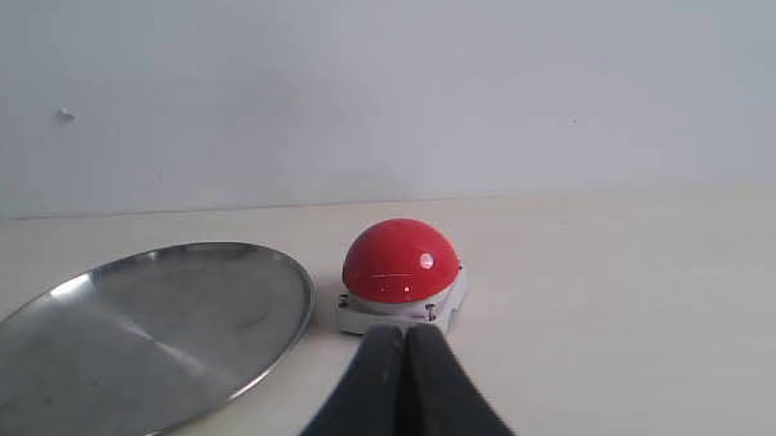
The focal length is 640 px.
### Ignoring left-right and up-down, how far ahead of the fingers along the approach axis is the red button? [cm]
About 31.7 cm, forward only.

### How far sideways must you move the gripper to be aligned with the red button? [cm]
0.4 cm right, more or less.

